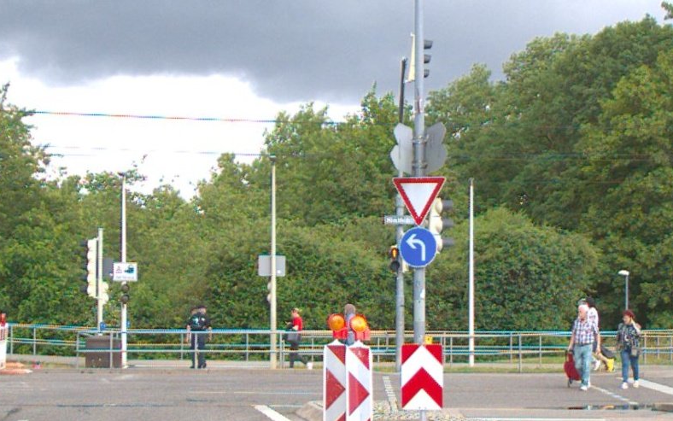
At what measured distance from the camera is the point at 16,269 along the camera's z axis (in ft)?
161

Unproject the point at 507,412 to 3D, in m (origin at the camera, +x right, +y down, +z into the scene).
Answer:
(2.65, 2.98, 21.19)

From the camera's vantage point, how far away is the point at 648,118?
7435 cm

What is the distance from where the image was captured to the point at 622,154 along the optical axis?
74.3m

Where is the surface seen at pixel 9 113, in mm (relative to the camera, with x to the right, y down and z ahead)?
(-13134, -3706, 55737)

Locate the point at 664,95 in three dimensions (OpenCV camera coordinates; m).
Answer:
(17.46, -5.83, 74.26)

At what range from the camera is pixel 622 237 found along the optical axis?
7828cm

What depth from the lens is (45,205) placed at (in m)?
52.4

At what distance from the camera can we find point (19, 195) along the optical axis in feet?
167

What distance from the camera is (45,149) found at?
52.6m

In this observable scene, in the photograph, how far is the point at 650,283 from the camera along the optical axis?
228 feet

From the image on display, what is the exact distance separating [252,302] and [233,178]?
103ft

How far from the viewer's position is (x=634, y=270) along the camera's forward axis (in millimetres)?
70498
